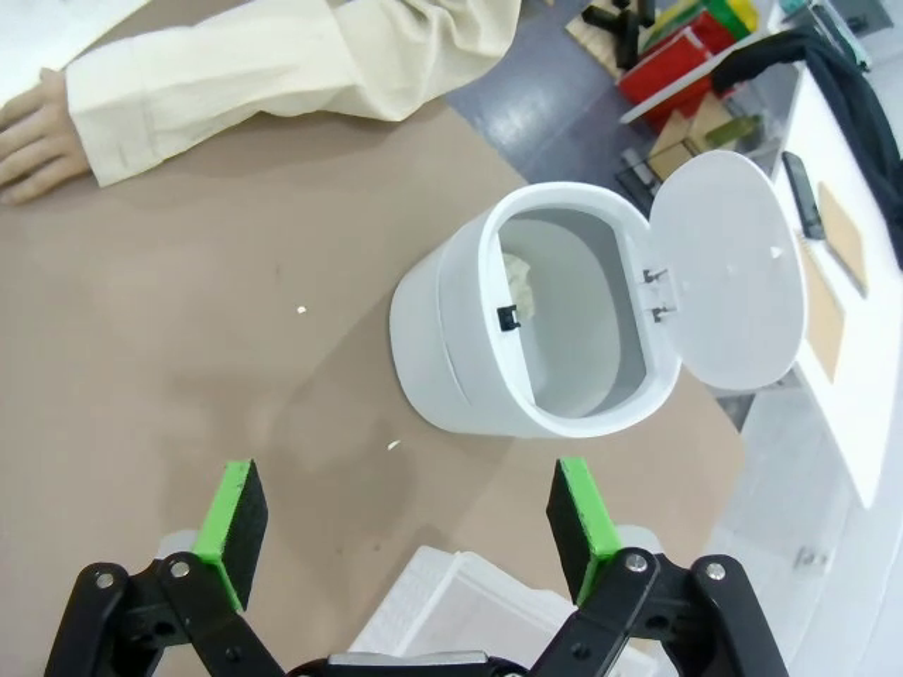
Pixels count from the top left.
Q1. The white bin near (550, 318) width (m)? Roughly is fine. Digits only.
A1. 0.13

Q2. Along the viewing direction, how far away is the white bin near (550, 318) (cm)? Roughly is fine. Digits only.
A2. 37

